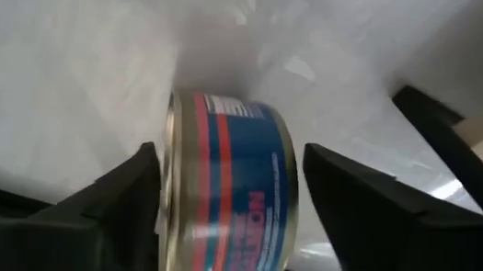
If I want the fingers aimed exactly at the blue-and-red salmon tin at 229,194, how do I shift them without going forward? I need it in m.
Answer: 0.004 to the left and 0.000 down
